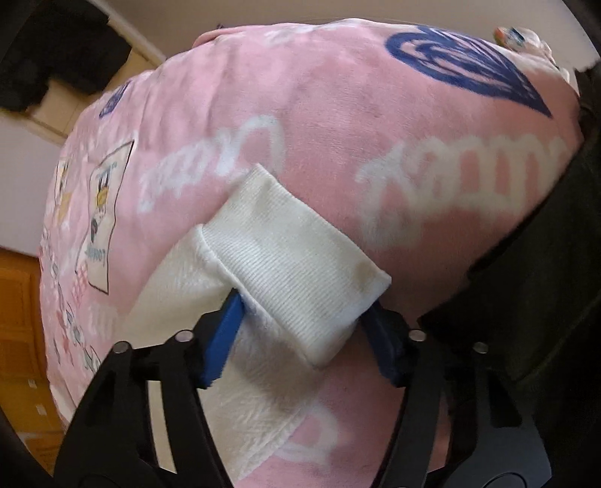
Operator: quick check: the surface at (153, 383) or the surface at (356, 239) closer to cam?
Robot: The surface at (356, 239).
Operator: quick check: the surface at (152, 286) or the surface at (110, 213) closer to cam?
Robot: The surface at (152, 286).
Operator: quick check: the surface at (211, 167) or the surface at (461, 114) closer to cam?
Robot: The surface at (461, 114).
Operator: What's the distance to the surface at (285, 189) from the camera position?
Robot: 121 mm.
